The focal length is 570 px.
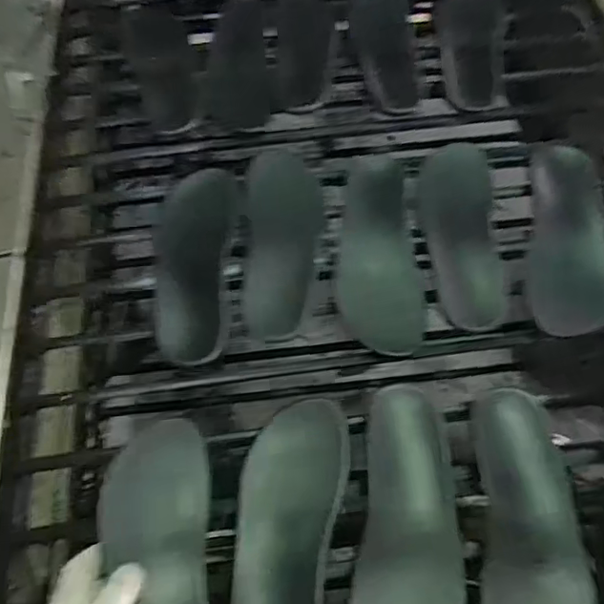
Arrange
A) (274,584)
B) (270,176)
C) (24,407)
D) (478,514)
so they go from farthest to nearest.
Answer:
1. (270,176)
2. (24,407)
3. (478,514)
4. (274,584)

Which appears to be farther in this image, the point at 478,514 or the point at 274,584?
the point at 478,514

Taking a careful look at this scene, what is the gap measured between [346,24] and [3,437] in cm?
71.9

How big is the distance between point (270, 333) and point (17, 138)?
1.338 ft

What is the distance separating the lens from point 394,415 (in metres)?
0.52

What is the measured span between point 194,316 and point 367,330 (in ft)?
0.60

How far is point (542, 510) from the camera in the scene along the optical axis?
1.622ft

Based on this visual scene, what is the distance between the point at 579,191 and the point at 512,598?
0.44 meters

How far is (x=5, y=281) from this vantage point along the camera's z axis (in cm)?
61.6

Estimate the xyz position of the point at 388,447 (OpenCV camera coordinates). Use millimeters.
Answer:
(79, 132, 511)

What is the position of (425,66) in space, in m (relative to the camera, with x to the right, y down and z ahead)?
(0.168, -0.321, 0.775)

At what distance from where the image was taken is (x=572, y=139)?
920mm

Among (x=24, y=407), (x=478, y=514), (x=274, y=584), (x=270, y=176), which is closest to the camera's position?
(x=274, y=584)

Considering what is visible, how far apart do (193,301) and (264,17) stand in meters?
0.52

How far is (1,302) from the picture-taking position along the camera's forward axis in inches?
23.84

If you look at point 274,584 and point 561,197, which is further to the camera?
point 561,197

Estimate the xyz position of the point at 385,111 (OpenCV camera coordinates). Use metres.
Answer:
(0.113, -0.258, 0.770)

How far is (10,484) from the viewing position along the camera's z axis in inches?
21.83

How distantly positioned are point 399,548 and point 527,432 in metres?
0.16

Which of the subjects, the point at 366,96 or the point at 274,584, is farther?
the point at 366,96

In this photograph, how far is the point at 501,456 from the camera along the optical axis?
51.6cm

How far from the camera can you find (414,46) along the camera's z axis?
31.50 inches

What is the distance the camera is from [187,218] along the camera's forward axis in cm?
64.2
